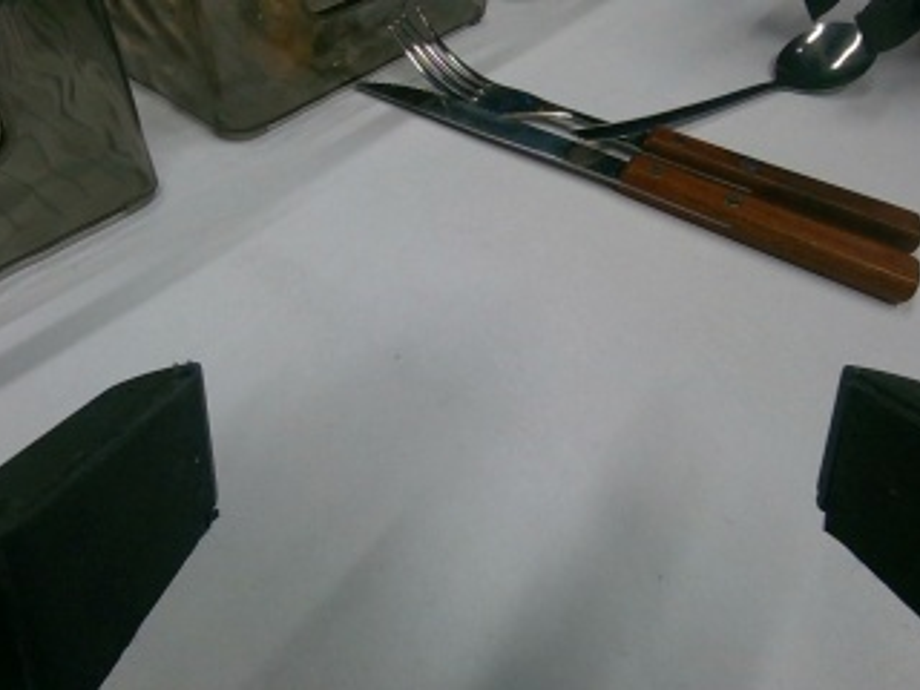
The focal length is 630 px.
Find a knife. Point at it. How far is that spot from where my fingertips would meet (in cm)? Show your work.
Where the fingertips would meet: at (513, 385), depth ≈ 11.4 cm
Knife: at (717, 205), depth ≈ 20.8 cm
Ahead = object depth - fingertip depth = 20.8 - 11.4 = 9.4 cm
Right of the fingertips ≈ 7.7 cm
Down from the fingertips ≈ -5.4 cm
Total distance = √(ahead² + right² + down²) = √(9.4² + 7.7² + (-5.4)²) = 13.3 cm
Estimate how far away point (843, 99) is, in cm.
28.8
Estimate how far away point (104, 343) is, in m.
0.159
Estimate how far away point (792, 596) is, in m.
0.139
